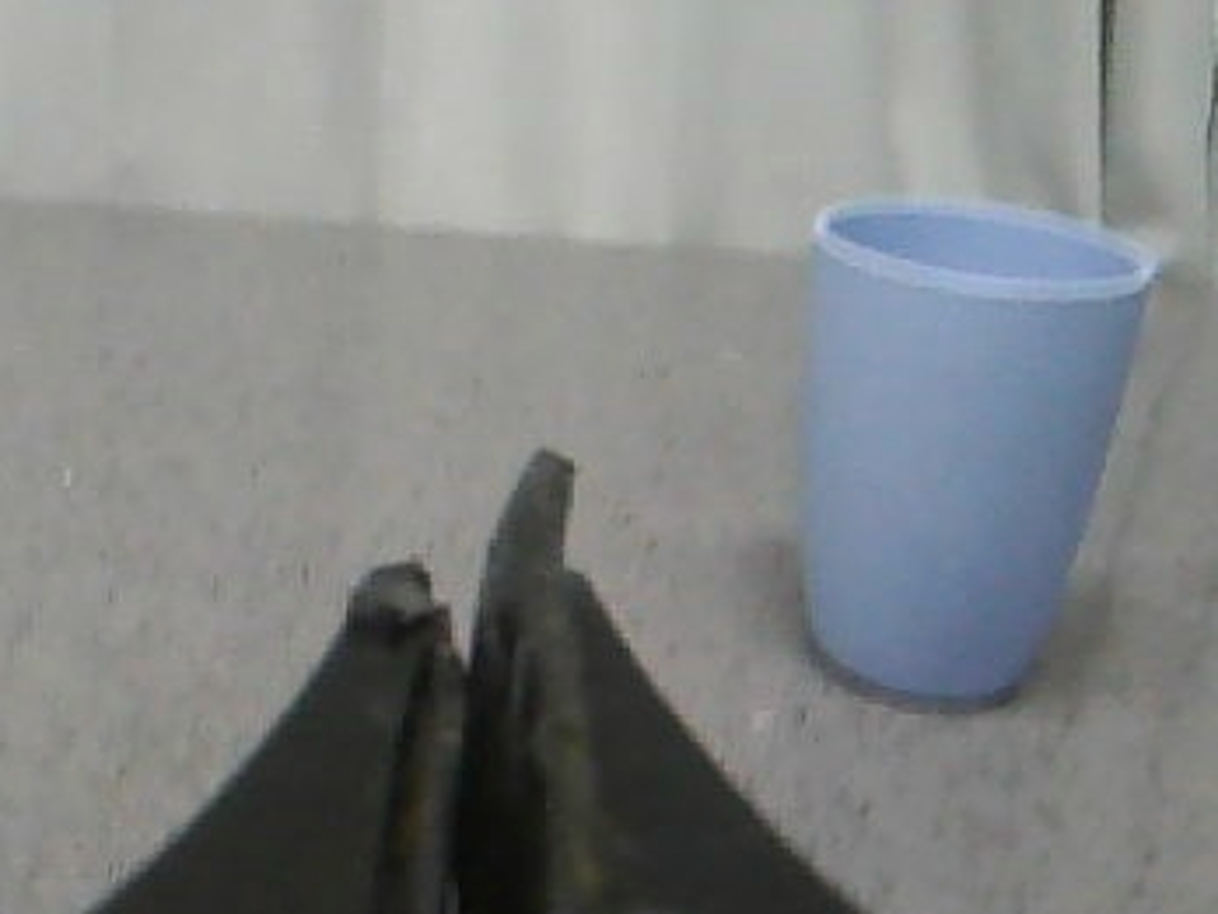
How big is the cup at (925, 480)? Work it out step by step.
Physical span ≈ 12.5 cm
Edges: (873, 683), (997, 205)
Apparent span = √((997 - 873)² + (683 - 205)²) = 494 px
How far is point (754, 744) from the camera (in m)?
0.391
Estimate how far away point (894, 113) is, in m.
0.800
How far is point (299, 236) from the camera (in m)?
0.785
